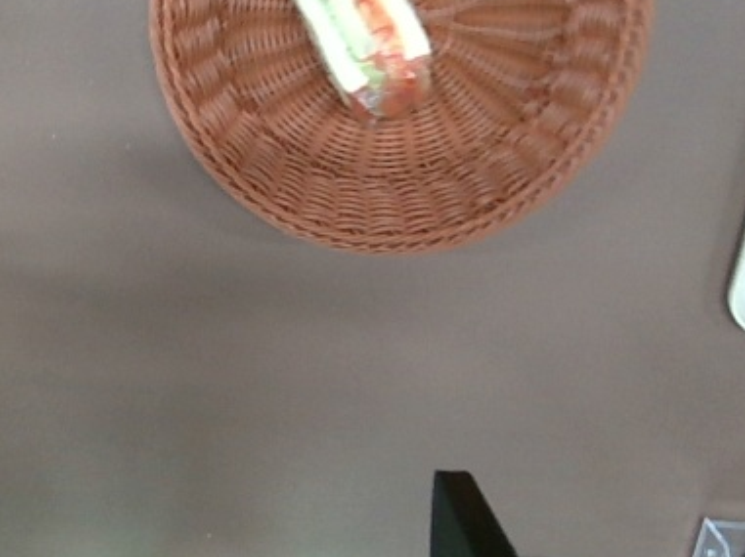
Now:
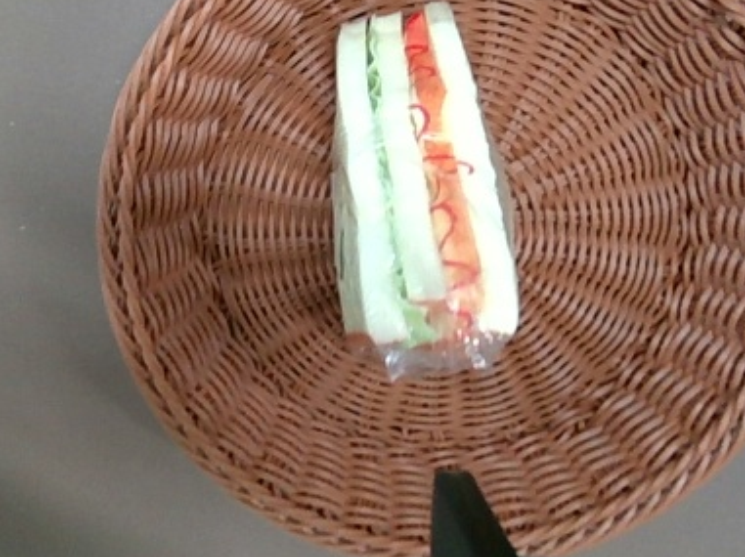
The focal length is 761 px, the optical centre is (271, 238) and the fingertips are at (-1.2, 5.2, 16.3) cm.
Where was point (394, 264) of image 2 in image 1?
[345, 46]
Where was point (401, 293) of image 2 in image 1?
[354, 58]
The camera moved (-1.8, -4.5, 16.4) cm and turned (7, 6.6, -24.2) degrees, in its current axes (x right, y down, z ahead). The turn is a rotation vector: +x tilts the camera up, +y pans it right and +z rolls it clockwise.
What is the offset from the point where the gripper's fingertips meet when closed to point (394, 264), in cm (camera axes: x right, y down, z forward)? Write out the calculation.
In image 1: (345, 46)
Lens distortion: small
Without the rotation = (345, 46) rotated by (-7, -6.6, 24.2) degrees = (310, 169)
Disparity in y = 169 - 264 = -95 px
Pixels from centre = 169 - 238 = -69 px
Depth = (focal length * move down - pixels from centre * move ahead) / disparity = (761 * (-4.5) - (-69) * 16.4) / (-95) = (-3424.5 - (-1131.6)) / (-95) = -2292.9 / (-95) = 24.1 cm
Right of the camera = (x - centre x) * depth / focal length = (394 - 271) * 24.1 / 761 = 3.9 cm
Down from the camera = (y - centre y) * depth / focal length = (264 - 238) * 24.1 / 761 = 0.8 cm
From the fingertips = (right, down, depth) - fingertips = (3.9, 0.8, 24.1) - (-1.2, 5.2, 16.3) = (5.1, -4.4, 7.8) cm
Between the fingers? no
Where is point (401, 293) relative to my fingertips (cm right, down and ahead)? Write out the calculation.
In image 1: (354, 58)
Lens distortion: small
Without the rotation = (354, 58) rotated by (-7, -6.6, 24.2) degrees = (313, 183)
Disparity in y = 183 - 293 = -110 px
Pixels from centre = 183 - 238 = -55 px
Depth = (focal length * move down - pixels from centre * move ahead) / disparity = (761 * (-4.5) - (-55) * 16.4) / (-110) = (-3424.5 - (-902)) / (-110) = -2522.5 / (-110) = 22.9 cm
Right of the camera = (x - centre x) * depth / focal length = (401 - 271) * 22.9 / 761 = 3.9 cm
Down from the camera = (y - centre y) * depth / focal length = (293 - 238) * 22.9 / 761 = 1.7 cm
From the fingertips = (right, down, depth) - fingertips = (3.9, 1.7, 22.9) - (-1.2, 5.2, 16.3) = (5.1, -3.5, 6.6) cm
Between the fingers? no
